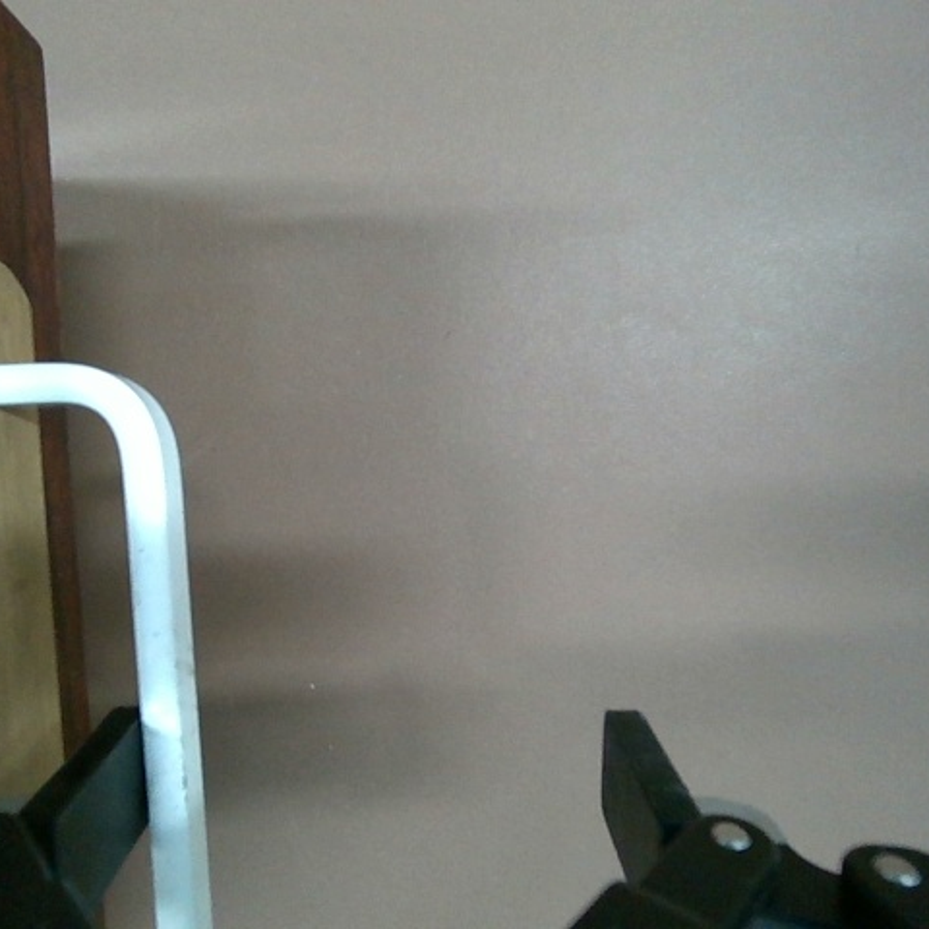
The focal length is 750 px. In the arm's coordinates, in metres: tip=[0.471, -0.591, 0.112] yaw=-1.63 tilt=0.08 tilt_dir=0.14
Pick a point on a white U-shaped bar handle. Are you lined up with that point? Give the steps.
White U-shaped bar handle: pixel (138, 420)
Going straight down, the gripper lands at: (408, 633)
Error right in the image ~ -0.042 m
Error up in the image ~ 0.073 m
Image right, in the arm's axes = (cos(yaw), sin(yaw)) = (cos(-1.63), sin(-1.63)) = (-0.059, -0.998)
Image up, in the arm's axes = (-sin(yaw), cos(yaw)) = (0.998, -0.059)
Move = error right * image right + error up * image up = -0.042 * (-0.059, -0.998) + 0.073 * (0.998, -0.059) = (0.075, 0.038) m
Goal = tip + move = (0.471, -0.591) + (0.075, 0.038) = (0.546, -0.553) m
Distance to move = sqrt(0.075**2 + 0.038**2) = 0.084 m
Lined up (within 0.02 m)? 0.084 >= 0.02, so no
